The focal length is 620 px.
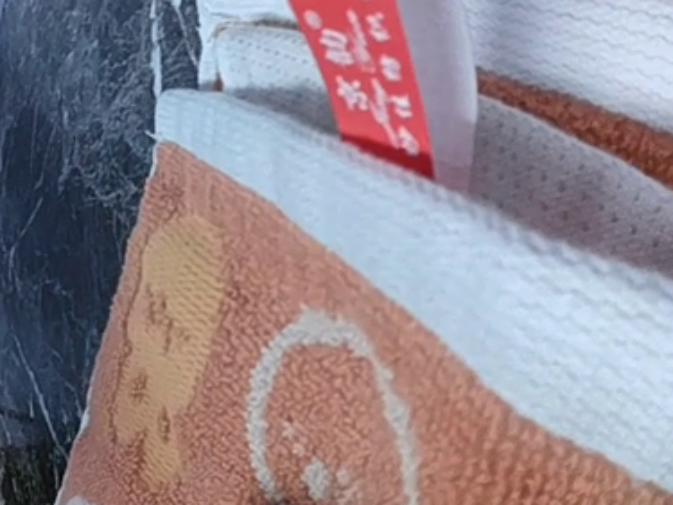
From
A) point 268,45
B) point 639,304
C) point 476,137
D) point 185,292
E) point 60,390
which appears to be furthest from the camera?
point 60,390

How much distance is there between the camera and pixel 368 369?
8.7 cm

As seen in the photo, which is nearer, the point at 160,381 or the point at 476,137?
the point at 476,137

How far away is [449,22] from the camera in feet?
0.216

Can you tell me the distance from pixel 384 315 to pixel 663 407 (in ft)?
0.135

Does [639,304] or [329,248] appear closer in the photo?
[639,304]

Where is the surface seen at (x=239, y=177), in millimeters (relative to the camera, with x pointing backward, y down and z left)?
(-112, -14, 18)

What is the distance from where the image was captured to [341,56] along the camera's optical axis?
7.2cm

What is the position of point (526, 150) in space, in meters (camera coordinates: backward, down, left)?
(-0.070, -0.012, -0.023)

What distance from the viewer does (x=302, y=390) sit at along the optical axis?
9.7 centimetres

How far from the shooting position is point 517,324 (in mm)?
66

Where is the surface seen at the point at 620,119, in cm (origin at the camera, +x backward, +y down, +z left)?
(-6.4, -1.5, -3.2)

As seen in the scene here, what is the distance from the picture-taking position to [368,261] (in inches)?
3.39

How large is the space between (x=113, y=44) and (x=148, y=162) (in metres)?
0.063

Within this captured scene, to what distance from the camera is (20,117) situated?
11.82 inches

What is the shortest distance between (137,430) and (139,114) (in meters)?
0.090

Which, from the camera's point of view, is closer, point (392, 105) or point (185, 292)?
point (392, 105)

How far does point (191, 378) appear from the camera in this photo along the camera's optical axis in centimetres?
12.2

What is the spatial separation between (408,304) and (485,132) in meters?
0.024

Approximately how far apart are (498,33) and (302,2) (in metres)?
0.026

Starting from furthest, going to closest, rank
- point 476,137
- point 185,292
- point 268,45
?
point 185,292 > point 268,45 > point 476,137

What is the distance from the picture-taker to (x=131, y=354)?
0.145 meters

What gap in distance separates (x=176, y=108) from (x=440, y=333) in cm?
8.6
